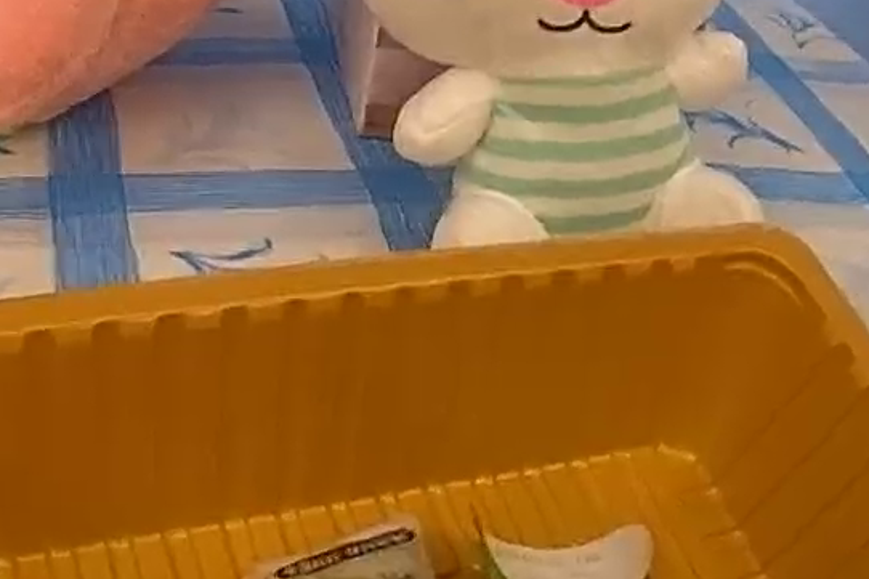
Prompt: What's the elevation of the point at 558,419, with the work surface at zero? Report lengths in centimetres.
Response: The point at 558,419 is 2.1 centimetres above the work surface.

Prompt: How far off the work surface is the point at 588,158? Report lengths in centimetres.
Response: Measured up from the work surface, the point at 588,158 is at 5.6 centimetres.

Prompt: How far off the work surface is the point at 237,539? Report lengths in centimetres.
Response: Measured up from the work surface, the point at 237,539 is at 0.0 centimetres.

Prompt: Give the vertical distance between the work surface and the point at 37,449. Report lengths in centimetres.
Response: The point at 37,449 is 3.6 centimetres above the work surface.

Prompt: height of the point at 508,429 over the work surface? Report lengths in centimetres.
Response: Relative to the work surface, the height of the point at 508,429 is 2.0 centimetres.

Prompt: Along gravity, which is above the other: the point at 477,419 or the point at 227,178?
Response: The one that's higher is the point at 477,419.

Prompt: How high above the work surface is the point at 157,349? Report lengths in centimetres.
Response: Measured up from the work surface, the point at 157,349 is at 5.9 centimetres.

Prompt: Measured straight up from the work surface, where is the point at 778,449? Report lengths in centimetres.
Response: The point at 778,449 is 2.9 centimetres above the work surface.

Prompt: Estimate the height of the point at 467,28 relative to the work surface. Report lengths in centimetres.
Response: The point at 467,28 is 8.7 centimetres above the work surface.

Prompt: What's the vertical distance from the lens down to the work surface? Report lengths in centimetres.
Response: The camera is 24.9 centimetres above the work surface.

